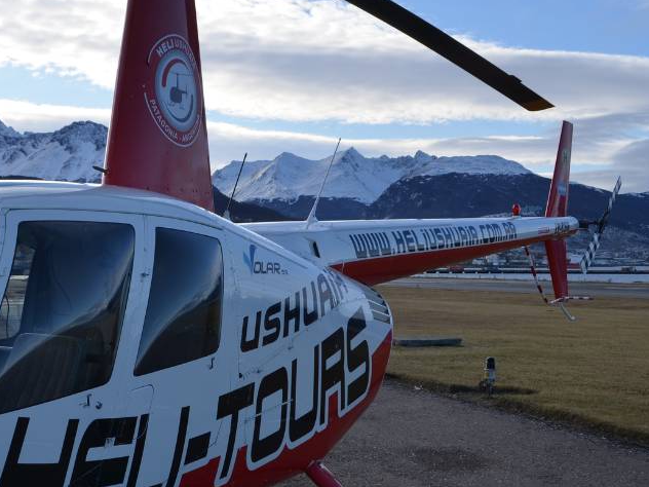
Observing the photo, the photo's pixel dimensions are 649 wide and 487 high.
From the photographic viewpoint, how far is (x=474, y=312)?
36913 mm

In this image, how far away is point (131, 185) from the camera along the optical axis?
19.2ft

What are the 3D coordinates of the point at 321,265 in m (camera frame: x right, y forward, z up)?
(-0.03, 6.21, -0.17)

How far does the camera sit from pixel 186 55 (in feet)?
20.6

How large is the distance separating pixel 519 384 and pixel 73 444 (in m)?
12.3

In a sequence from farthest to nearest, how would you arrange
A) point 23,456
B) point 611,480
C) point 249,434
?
point 611,480 > point 249,434 > point 23,456

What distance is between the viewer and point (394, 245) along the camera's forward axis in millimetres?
8588

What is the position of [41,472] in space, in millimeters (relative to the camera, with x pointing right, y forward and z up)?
(-1263, 3480, -1022)

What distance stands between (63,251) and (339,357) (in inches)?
101

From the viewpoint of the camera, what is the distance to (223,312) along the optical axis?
182 inches

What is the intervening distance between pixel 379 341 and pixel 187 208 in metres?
2.40

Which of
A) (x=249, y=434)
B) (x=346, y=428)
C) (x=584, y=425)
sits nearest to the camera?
(x=249, y=434)

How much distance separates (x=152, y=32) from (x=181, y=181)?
110cm

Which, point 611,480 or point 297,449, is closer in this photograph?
point 297,449

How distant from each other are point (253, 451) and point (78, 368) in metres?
1.56

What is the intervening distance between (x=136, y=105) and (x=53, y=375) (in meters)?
2.82

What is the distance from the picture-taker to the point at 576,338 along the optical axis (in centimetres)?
2460

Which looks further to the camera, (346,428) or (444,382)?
(444,382)

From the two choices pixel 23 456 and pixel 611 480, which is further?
pixel 611 480

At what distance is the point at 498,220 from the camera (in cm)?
1153

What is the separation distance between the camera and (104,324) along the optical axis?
383 cm

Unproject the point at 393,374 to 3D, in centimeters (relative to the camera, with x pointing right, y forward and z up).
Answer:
(131, 1580, -251)

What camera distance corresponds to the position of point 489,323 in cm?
3036
